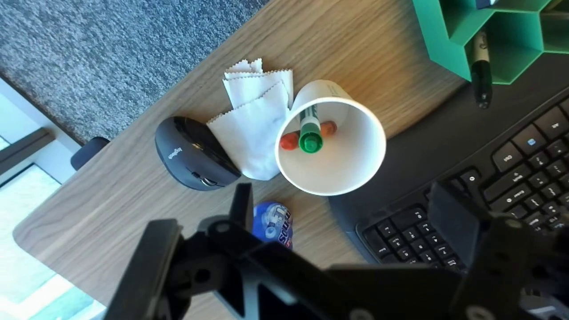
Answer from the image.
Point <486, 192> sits 34.1 centimeters from the camera.
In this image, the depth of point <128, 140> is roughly 38.9 centimeters.
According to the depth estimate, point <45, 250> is 48.6 centimeters from the camera.
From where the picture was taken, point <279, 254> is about 9.1 centimeters away.
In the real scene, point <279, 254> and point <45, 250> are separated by 54.2 centimeters, point to point.
